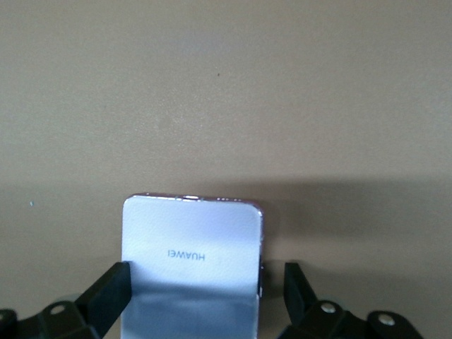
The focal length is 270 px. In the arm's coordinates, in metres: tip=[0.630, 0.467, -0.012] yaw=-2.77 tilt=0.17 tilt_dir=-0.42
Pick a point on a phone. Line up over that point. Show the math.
Phone: pixel (191, 254)
Where the gripper would land: (209, 270)
Offset right in the image ≈ -0.006 m
Offset up in the image ≈ 0.016 m
Image right, in the arm's axes = (cos(yaw), sin(yaw)) = (cos(-2.77), sin(-2.77)) = (-0.932, -0.363)
Image up, in the arm's axes = (-sin(yaw), cos(yaw)) = (0.363, -0.932)
Move = offset right × image right + offset up × image up = -0.006 × (-0.932, -0.363) + 0.016 × (0.363, -0.932) = (0.011, -0.013) m
New position = tip + move = (0.630, 0.467) + (0.011, -0.013) = (0.641, 0.454) m
Distance to move = √(0.011² + (-0.013)²) = 0.017 m
Lined up to begin with (within 0.02 m)? 0.017 < 0.02, so yes
